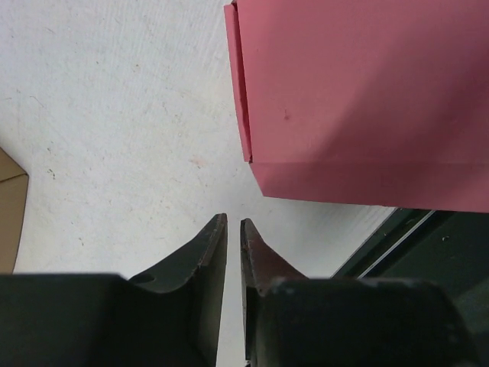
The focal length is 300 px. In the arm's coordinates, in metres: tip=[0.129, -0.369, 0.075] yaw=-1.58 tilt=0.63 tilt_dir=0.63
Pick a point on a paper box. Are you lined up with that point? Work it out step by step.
Paper box: at (362, 95)
Going straight down, the gripper lands at: (271, 182)
Error right in the picture ≈ 0.050 m
Error up in the picture ≈ 0.060 m
Picture right, in the arm's axes = (cos(yaw), sin(yaw)) = (cos(-1.58), sin(-1.58)) = (-0.009, -1.000)
Picture up, in the arm's axes = (-sin(yaw), cos(yaw)) = (1.000, -0.009)
Move = error right × picture right + error up × picture up = 0.050 × (-0.009, -1.000) + 0.060 × (1.000, -0.009) = (0.060, -0.051) m
Goal = tip + move = (0.129, -0.369) + (0.060, -0.051) = (0.189, -0.420) m
Length of the move = √(0.060² + (-0.051)²) = 0.079 m
Lined up (within 0.02 m)? 0.079 ≥ 0.02, so no
